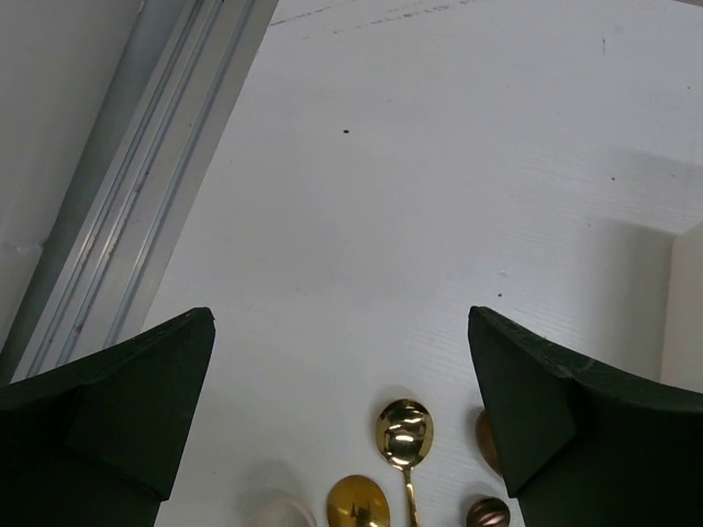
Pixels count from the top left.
point (291, 477) distance to camera - 29 centimetres.
deeper object, the tray wall seen at (685, 307) vs the metal rail seen at (142, 187) - The metal rail.
the gold spoon bowl seen at (404, 428) range from camera - 27 centimetres.
